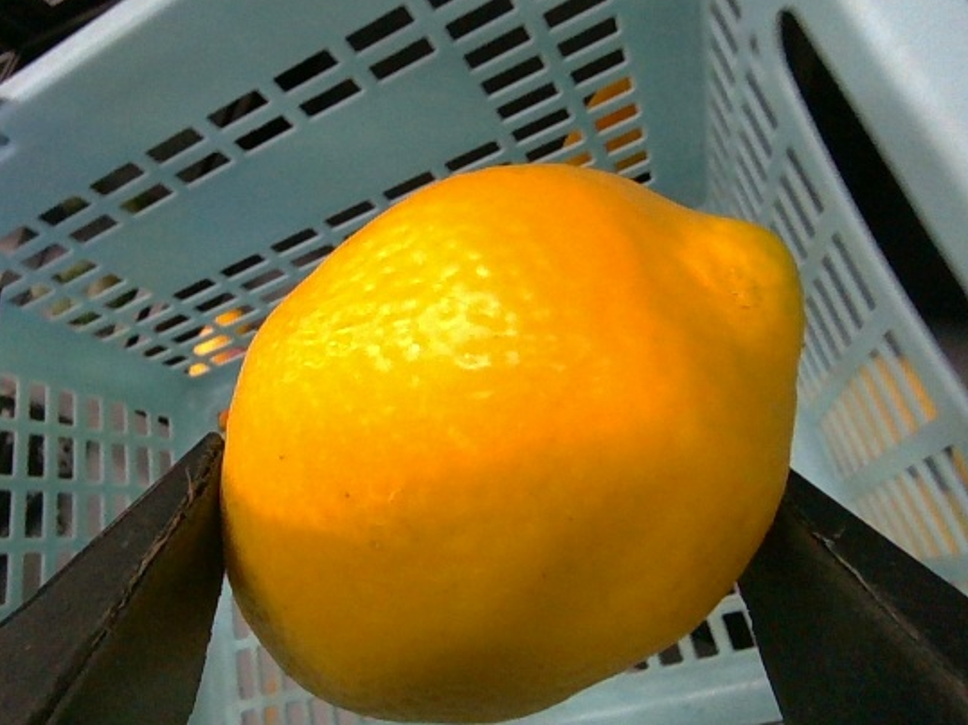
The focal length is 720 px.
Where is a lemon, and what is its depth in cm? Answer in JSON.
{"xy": [510, 420], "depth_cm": 6.8}
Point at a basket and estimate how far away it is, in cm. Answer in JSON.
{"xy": [384, 114], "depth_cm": 26.3}
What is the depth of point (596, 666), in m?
0.076
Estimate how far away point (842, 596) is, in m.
0.073
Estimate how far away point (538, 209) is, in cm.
8.0
